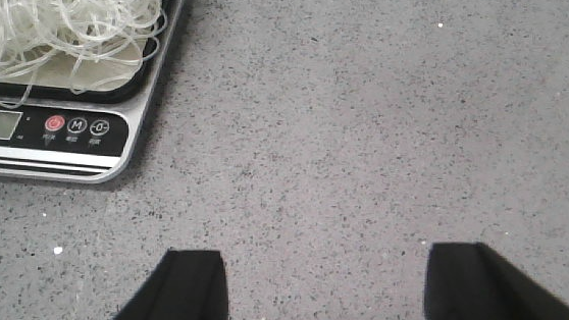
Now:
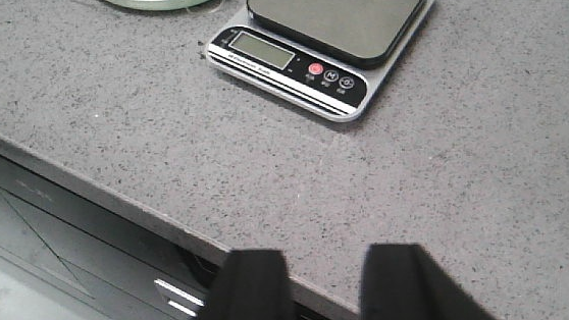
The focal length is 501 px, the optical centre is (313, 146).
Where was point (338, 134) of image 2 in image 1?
[112, 193]
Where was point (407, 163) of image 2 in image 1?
[207, 198]
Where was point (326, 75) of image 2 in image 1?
[71, 127]
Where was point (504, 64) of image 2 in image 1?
[287, 38]
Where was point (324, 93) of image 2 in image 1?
[73, 152]
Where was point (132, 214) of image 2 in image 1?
out of view
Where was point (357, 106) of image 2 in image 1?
[120, 154]
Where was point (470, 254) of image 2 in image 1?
[304, 281]
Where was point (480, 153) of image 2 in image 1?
[287, 153]
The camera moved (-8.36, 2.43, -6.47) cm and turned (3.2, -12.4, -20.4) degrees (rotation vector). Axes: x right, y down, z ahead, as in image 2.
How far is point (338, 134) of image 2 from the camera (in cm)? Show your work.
Match in image 1: (112, 193)
Lens distortion: small
With the camera's turn undone = (112, 193) rotated by (-3.2, 12.4, 20.4) degrees = (219, 167)
Shift in x = 219 − 338 = -119 px
Pixels from centre = 219 − 313 = -94 px
Depth = (focal length × move right − pixels from centre × move ahead) / shift = (501 × (-8.36) − (-94) × (-6.47)) / (-119) = (-4188.36 − 608.18) / (-119) = -4796.54 / (-119) = 40.3 cm
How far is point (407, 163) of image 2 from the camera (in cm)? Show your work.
Match in image 1: (207, 198)
Lens distortion: small
With the camera's turn undone = (207, 198) rotated by (-3.2, 12.4, 20.4) degrees = (298, 204)
Shift in x = 298 − 407 = -109 px
Pixels from centre = 298 − 313 = -15 px
Depth = (focal length × move right − pixels from centre × move ahead) / shift = (501 × (-8.36) − (-15) × (-6.47)) / (-109) = (-4188.36 − 97.05) / (-109) = -4285.41 / (-109) = 39.3 cm
